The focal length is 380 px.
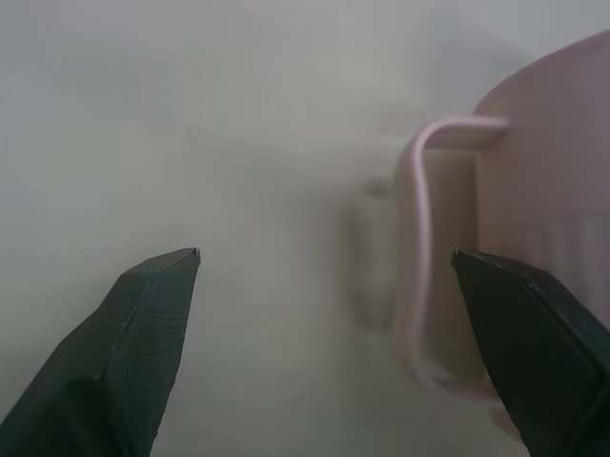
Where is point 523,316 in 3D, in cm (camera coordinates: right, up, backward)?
(4.2, -1.7, -7.1)

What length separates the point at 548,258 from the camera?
0.256 ft

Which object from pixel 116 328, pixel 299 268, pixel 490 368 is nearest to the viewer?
pixel 116 328

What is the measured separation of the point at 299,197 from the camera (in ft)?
0.387

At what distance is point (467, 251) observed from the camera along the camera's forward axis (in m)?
0.096

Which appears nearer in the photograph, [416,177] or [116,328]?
[116,328]

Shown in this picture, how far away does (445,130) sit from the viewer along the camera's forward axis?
0.095 meters

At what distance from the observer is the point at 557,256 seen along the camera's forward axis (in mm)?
77

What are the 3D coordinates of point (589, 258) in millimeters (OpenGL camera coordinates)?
(55, -6, -72)

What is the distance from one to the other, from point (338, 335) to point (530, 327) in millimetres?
55

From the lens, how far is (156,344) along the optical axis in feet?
0.234

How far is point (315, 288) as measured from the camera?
0.115 m

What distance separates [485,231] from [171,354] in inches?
3.22

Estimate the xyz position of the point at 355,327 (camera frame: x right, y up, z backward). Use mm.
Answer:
(15, -30, -114)

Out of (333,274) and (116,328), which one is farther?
(333,274)

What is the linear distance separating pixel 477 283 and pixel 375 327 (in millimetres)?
37

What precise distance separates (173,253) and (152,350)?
2.7 cm

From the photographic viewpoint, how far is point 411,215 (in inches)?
3.74

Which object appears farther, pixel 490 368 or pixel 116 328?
pixel 490 368

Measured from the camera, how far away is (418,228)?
0.296 ft

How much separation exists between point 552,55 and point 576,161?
2.7cm

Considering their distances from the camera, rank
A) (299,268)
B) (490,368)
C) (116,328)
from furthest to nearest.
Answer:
1. (299,268)
2. (490,368)
3. (116,328)
